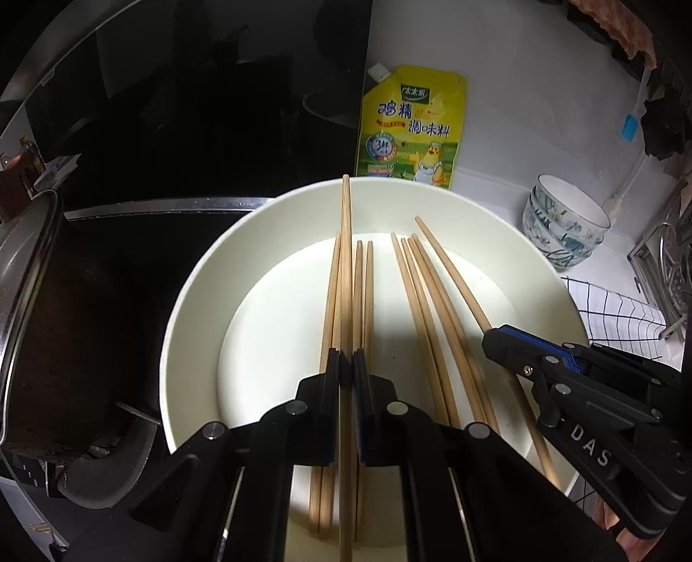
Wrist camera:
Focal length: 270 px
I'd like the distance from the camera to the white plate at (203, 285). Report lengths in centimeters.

around 15.3 cm

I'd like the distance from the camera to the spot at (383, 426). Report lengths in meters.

around 0.074 m

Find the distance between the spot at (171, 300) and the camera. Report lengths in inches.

around 8.5 in

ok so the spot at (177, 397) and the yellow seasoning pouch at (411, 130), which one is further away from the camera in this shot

the yellow seasoning pouch at (411, 130)

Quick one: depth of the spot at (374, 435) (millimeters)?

around 70 mm

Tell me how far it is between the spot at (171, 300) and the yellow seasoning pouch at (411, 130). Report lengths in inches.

around 12.5 in

